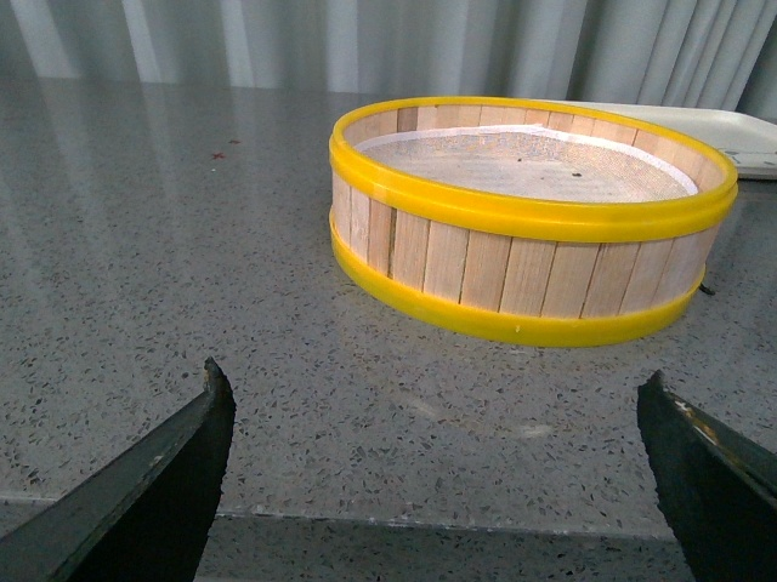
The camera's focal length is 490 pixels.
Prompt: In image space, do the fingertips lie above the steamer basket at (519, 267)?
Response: No

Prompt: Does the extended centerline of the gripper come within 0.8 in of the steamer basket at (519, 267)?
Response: No

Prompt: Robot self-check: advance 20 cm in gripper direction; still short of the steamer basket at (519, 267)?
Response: No

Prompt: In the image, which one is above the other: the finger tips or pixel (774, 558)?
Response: The finger tips

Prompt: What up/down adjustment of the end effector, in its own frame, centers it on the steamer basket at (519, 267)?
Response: 0.8 in down

